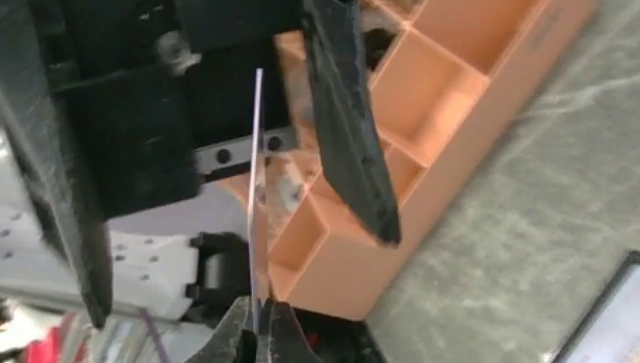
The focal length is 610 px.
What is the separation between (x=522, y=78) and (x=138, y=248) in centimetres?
33.9

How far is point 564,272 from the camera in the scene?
40.6 cm

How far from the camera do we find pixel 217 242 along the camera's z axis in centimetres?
55.4

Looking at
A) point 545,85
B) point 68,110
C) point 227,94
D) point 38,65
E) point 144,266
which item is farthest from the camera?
point 144,266

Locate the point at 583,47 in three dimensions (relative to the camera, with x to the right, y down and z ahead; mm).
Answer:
(188, -95, 457)

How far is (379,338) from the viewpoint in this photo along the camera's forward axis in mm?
537

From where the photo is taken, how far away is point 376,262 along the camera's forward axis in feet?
1.734

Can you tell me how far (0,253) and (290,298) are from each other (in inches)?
9.27

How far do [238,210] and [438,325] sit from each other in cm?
44.2

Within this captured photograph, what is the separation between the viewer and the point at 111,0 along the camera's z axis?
0.679ft

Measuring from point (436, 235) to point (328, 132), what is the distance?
0.334 m

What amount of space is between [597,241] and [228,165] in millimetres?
271

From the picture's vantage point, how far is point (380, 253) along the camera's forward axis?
0.525 m

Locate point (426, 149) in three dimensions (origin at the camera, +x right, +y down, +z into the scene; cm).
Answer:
(9.0, -2.6, 52.7)

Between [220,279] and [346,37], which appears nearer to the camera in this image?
[346,37]

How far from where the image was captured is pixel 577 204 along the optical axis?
41.7 cm

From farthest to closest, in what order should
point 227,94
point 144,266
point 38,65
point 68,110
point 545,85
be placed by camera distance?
point 144,266
point 545,85
point 227,94
point 68,110
point 38,65

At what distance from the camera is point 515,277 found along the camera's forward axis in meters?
0.438

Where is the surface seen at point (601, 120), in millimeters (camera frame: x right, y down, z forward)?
(188, -40, 423)

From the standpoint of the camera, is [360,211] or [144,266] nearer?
[360,211]

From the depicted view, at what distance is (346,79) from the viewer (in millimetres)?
183
